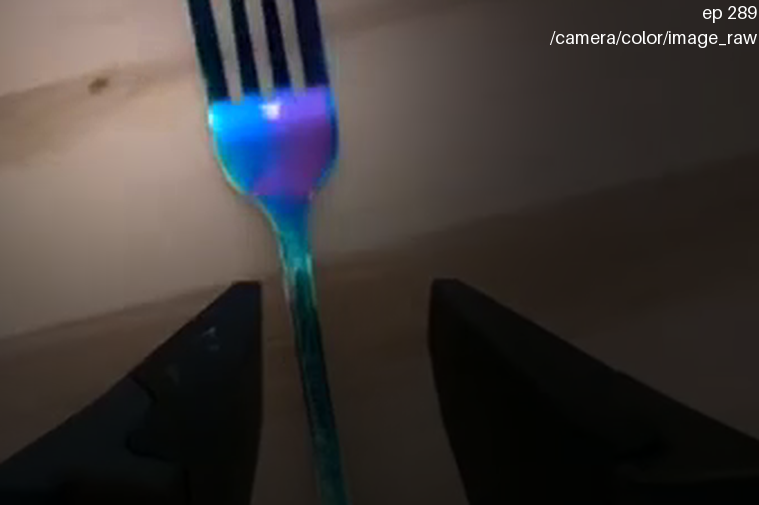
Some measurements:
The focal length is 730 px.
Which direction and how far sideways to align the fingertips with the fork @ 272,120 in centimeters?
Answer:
left by 1.0 cm
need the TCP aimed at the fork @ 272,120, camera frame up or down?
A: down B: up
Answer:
B: up
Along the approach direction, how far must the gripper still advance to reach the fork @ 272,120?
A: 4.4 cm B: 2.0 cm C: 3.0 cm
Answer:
A: 4.4 cm
